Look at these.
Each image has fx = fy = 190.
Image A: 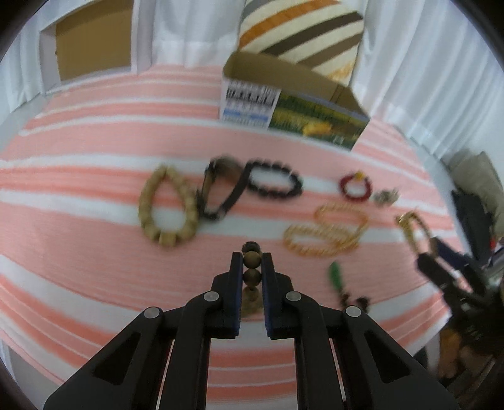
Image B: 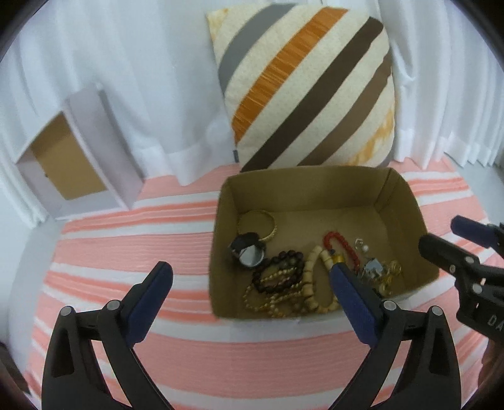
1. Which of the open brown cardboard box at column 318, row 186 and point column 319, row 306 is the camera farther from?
the open brown cardboard box at column 318, row 186
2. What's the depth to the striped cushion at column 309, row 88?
10.8 inches
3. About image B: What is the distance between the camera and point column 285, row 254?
10.8 inches
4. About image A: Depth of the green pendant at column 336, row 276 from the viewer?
7.3 inches
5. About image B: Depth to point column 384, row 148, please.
13.5 inches
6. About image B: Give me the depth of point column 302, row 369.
6.8 inches
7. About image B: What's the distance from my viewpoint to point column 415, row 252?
7.9 inches
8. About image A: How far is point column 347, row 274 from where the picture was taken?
7.6 inches
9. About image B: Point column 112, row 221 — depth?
15.6 inches
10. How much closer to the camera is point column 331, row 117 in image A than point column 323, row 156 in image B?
2.6 inches
